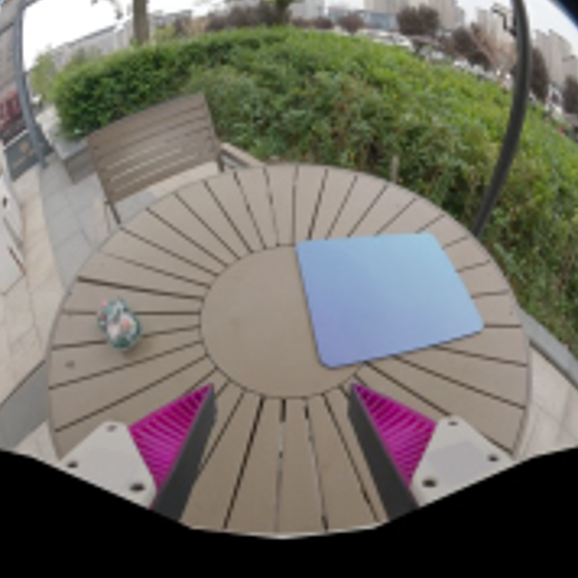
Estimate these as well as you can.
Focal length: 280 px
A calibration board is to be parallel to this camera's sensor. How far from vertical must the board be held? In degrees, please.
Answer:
52
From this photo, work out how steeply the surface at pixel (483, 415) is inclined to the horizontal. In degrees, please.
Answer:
0
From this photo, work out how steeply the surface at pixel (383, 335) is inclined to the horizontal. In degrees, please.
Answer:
2
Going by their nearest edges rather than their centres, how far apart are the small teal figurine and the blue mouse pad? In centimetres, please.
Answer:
23
